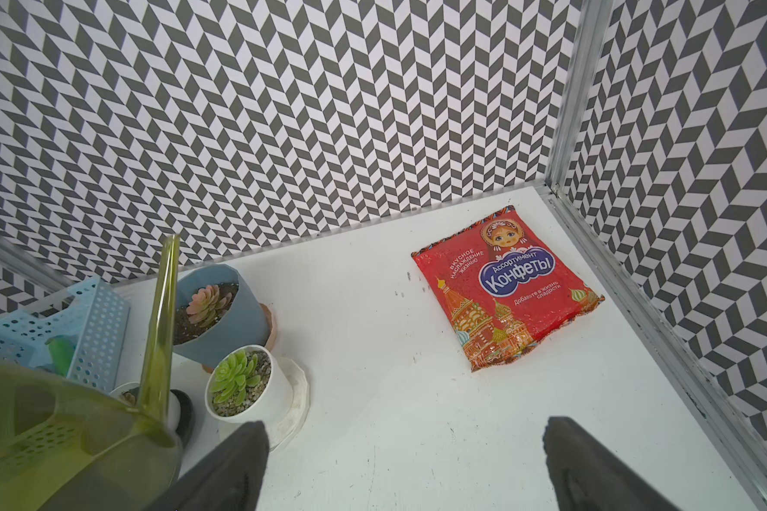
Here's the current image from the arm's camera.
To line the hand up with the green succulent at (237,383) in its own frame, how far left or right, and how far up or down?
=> left by 7.8 inches / down by 8.2 inches
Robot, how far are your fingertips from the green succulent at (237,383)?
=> approx. 13.9 inches
